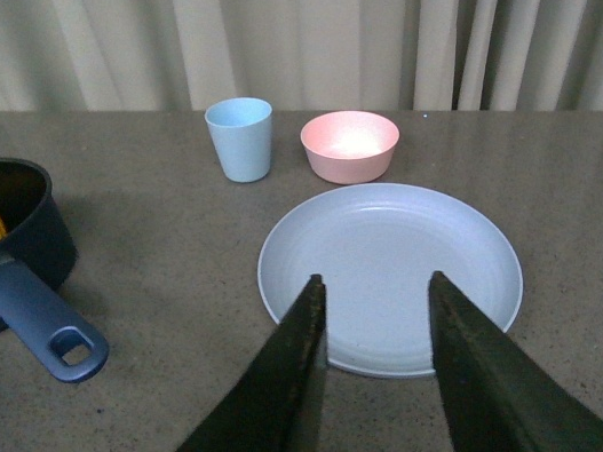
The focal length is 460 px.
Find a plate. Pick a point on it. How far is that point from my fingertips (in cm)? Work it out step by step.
Where the fingertips would meet: pixel (374, 285), depth ~ 10.0 cm
Plate: pixel (375, 239), depth ~ 44.3 cm
Ahead = object depth - fingertip depth = 44.3 - 10.0 = 34.3 cm
Right of the fingertips ~ 2.8 cm
Down from the fingertips ~ 3.3 cm
Total distance = sqrt(ahead**2 + right**2 + down**2) = sqrt(34.3**2 + 2.8**2 + 3.3**2) = 34.6 cm
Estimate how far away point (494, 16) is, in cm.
63.9
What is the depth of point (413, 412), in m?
0.31
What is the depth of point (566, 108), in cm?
73.1
